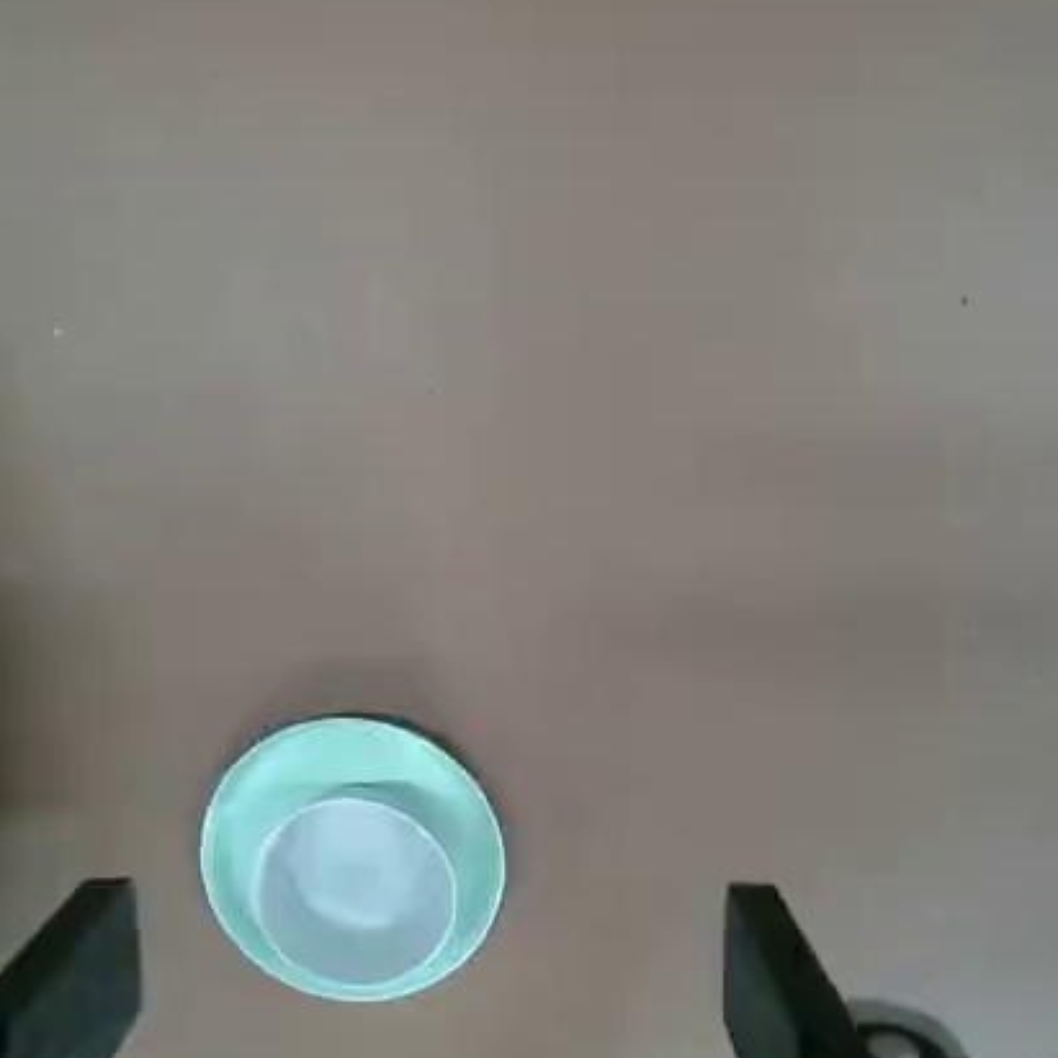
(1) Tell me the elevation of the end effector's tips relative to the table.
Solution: 430mm
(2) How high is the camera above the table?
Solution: 573mm
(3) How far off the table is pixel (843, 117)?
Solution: 0mm
